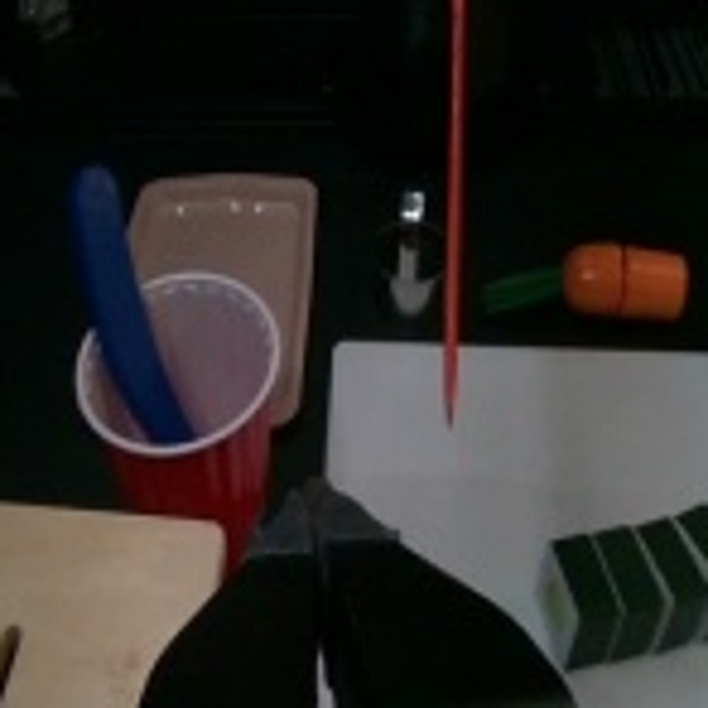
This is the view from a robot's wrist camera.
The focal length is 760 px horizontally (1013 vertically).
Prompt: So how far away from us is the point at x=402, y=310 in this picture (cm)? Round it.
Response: 52 cm

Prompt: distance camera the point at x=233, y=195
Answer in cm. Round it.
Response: 60 cm

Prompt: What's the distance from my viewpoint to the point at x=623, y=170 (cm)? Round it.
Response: 63 cm

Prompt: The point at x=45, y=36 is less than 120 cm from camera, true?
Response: yes

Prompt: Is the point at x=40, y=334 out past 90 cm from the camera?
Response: no

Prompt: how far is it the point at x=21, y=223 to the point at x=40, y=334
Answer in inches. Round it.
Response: 4 in

